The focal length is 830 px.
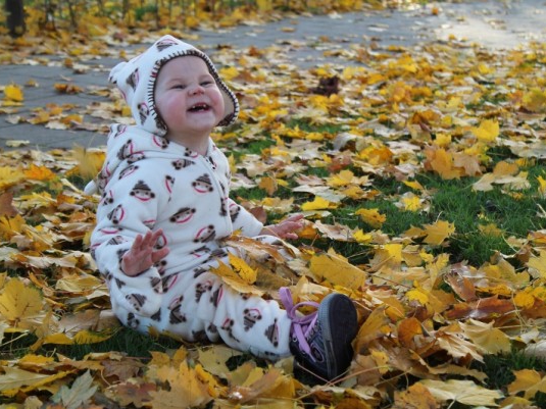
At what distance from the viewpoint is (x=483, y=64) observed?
296 inches

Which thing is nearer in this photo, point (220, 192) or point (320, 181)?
point (220, 192)

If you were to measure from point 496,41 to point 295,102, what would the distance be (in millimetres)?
4936

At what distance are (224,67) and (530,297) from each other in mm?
5315

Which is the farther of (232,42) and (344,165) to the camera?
(232,42)

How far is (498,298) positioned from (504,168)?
1.31 metres

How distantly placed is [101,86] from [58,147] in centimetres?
179

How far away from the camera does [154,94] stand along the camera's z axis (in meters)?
2.47

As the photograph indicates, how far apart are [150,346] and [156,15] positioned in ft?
25.4

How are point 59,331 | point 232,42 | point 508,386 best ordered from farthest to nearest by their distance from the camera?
point 232,42, point 59,331, point 508,386

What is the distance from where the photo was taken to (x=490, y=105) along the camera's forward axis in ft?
18.4

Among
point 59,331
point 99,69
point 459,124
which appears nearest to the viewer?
point 59,331

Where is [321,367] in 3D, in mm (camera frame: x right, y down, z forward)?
(125, 418, 2133)

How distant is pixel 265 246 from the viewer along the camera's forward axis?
265cm

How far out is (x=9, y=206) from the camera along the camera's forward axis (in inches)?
136

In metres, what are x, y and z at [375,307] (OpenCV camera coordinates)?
(0.29, 0.29, 2.33)

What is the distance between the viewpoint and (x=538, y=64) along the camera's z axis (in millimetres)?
7841

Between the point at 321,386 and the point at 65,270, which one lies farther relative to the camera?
the point at 65,270

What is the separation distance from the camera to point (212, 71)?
2.61 metres

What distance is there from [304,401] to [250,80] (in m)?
4.99

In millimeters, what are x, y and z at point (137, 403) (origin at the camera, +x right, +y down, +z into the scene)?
(-323, 474, 1984)

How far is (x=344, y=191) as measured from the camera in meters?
3.74

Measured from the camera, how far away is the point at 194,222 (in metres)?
2.47
